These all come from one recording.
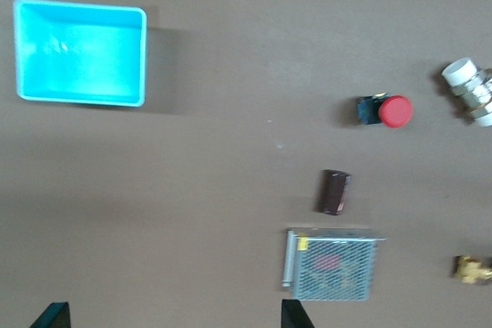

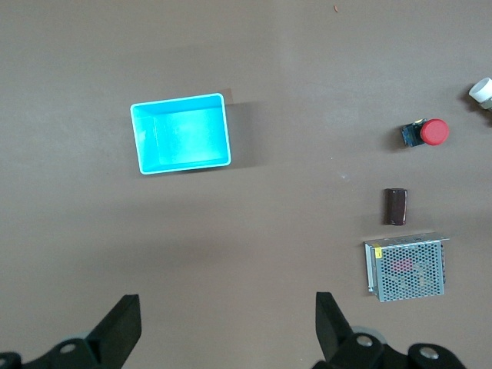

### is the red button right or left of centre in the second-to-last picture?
right

